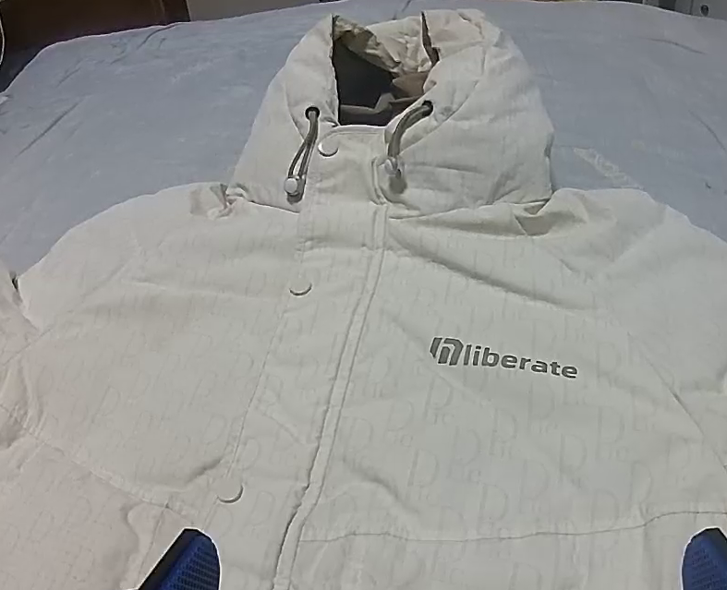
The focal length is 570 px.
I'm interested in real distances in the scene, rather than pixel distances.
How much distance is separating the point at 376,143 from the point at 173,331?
203 mm

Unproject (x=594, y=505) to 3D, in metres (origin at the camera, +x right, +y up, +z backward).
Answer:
(0.108, -0.098, -0.238)

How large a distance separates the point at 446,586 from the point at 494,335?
149mm

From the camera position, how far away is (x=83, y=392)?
1.137ft

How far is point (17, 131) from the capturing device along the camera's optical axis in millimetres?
854

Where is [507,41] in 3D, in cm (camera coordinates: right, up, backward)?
(11.8, 23.0, -45.9)

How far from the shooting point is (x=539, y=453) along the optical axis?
0.867 ft

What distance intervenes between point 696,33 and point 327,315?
76.1 centimetres

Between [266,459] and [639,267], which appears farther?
[639,267]

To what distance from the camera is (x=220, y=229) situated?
1.420 feet

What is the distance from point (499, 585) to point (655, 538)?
3.02 inches

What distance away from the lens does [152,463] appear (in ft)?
0.99

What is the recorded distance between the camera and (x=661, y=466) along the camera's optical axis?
242mm

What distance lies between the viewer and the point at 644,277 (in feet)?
1.09

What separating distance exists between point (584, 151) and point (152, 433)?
432 millimetres

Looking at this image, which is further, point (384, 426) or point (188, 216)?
point (188, 216)

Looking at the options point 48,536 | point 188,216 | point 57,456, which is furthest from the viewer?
point 188,216

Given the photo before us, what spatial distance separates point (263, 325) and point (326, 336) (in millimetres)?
47

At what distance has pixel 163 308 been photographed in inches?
15.31

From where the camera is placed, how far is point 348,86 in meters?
0.51

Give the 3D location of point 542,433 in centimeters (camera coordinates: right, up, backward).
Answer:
(9.1, -7.0, -27.2)

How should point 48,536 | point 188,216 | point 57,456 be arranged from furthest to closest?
point 188,216 → point 57,456 → point 48,536

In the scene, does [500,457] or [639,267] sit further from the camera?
[639,267]
